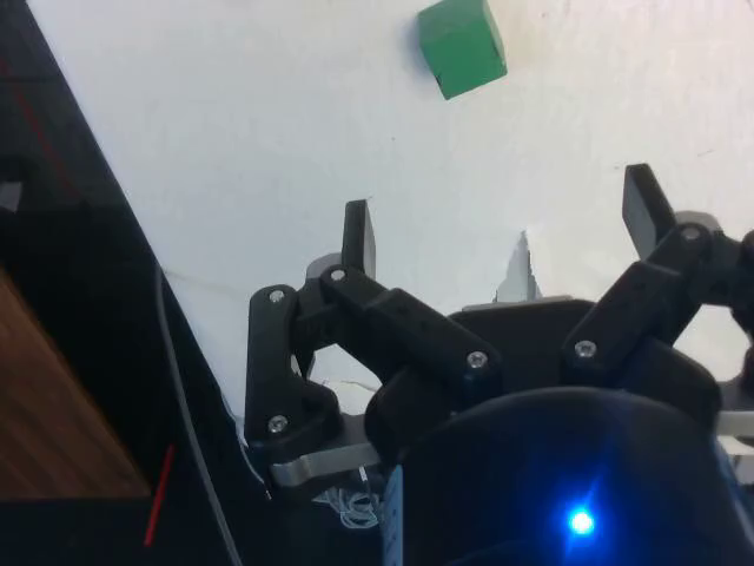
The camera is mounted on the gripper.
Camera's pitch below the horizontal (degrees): 45 degrees
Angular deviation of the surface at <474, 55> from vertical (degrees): 89 degrees
